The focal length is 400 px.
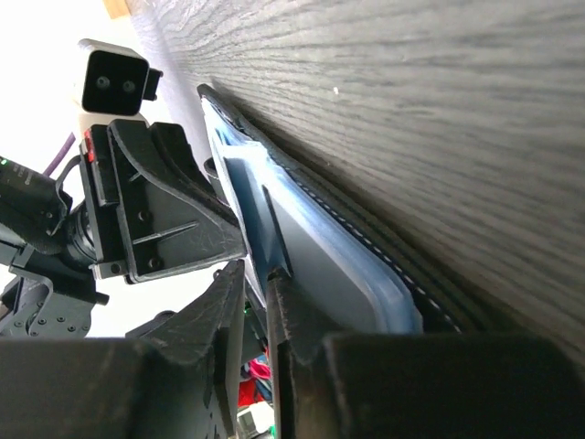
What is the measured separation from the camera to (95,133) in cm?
23.0

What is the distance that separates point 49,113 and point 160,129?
39.4 centimetres

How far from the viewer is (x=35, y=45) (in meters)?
0.49

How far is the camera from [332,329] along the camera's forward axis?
8.6 centimetres

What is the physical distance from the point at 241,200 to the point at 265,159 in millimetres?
40

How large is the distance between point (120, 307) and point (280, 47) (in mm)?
697

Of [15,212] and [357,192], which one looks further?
[15,212]

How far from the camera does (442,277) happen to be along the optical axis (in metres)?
0.07

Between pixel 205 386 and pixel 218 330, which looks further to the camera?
pixel 218 330

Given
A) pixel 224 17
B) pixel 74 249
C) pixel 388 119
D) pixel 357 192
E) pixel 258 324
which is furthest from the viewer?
pixel 258 324

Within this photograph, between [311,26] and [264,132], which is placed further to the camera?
[264,132]

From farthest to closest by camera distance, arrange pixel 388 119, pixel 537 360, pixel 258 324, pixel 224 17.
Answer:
pixel 258 324, pixel 224 17, pixel 388 119, pixel 537 360

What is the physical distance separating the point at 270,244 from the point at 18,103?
0.55m

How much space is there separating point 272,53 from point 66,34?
54.9cm

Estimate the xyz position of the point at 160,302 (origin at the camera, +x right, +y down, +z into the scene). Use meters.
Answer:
(-0.244, 0.153, 0.710)

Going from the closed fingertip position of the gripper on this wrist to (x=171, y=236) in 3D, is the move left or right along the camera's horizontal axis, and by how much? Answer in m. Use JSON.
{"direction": "left", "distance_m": 0.055}

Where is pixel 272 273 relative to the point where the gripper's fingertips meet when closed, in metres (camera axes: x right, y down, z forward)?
(0.008, -0.002, -0.018)

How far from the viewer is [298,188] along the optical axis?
0.10 meters

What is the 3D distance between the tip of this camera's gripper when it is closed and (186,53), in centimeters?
13.1

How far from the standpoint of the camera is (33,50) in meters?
0.50

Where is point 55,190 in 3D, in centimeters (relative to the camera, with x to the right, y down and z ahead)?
(-17.5, -2.1, 27.7)

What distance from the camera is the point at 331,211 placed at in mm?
90

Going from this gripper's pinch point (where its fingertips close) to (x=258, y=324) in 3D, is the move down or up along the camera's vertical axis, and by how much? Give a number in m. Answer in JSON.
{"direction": "down", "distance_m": 0.095}

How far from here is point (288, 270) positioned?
132 millimetres

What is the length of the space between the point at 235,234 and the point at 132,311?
0.59 meters

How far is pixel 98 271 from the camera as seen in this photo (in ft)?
0.72

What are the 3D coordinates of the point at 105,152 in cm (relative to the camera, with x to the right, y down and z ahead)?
(-11.3, -4.1, 23.0)
